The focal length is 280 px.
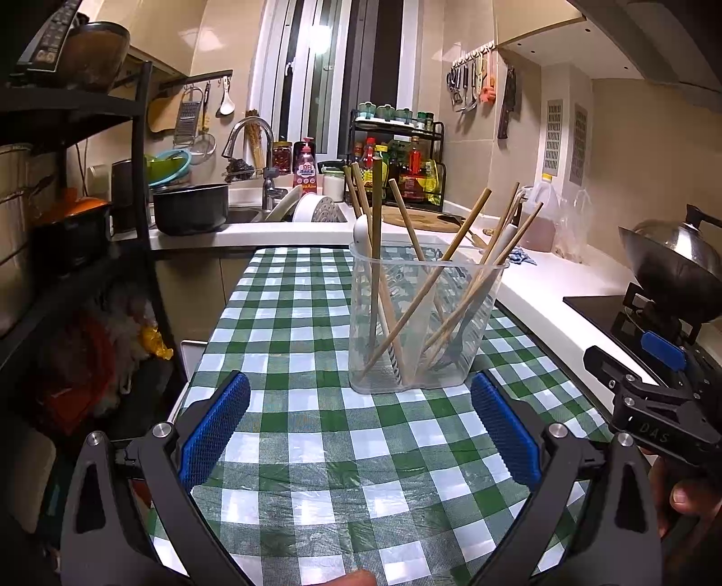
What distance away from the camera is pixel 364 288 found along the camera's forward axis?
0.767ft

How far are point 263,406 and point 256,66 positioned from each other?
1394 millimetres

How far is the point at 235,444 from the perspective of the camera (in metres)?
0.204

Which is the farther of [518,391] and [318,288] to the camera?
[318,288]

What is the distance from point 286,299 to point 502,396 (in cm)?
40.8

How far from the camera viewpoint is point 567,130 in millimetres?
611

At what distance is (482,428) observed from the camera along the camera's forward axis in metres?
0.241

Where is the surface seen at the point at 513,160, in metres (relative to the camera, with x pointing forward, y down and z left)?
(0.770, -0.454, -0.517)

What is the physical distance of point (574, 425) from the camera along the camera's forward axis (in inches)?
8.94

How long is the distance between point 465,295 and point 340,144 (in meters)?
1.180

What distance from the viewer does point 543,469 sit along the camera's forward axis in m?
0.053

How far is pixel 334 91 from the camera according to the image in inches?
41.30

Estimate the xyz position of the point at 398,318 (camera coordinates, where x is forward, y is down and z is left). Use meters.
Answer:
(0.249, 0.022, -0.033)

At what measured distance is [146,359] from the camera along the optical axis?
659 millimetres

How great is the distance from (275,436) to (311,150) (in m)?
1.125

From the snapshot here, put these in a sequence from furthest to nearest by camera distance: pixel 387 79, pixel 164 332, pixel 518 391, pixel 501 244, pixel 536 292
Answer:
pixel 387 79
pixel 164 332
pixel 536 292
pixel 518 391
pixel 501 244

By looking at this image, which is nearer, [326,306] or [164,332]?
[326,306]

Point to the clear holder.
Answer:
[424,325]
